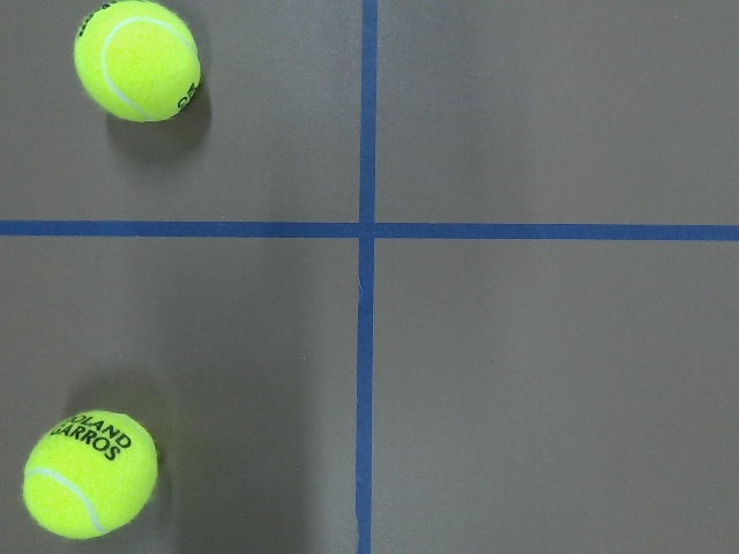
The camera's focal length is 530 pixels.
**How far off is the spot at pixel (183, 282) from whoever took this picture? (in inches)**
approximately 13.6 in

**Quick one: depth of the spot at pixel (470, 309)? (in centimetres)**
approximately 34.4 cm

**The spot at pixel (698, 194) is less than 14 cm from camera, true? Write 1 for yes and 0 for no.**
0

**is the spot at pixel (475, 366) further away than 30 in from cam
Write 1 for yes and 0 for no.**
0

